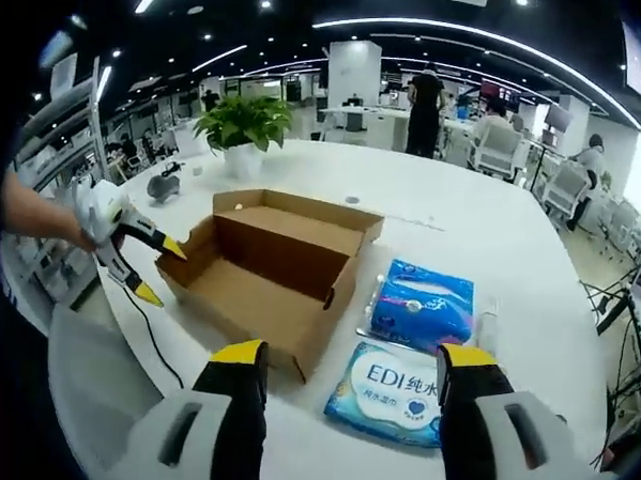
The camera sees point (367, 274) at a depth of 38.3 cm.
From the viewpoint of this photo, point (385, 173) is 75.8 cm away.
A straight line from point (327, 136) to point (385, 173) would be 374.2 cm long.
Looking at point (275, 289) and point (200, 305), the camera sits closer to point (200, 305).
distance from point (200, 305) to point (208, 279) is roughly 13.5 cm
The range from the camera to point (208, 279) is 38.7 cm.
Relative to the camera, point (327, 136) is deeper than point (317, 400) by 382.9 cm.
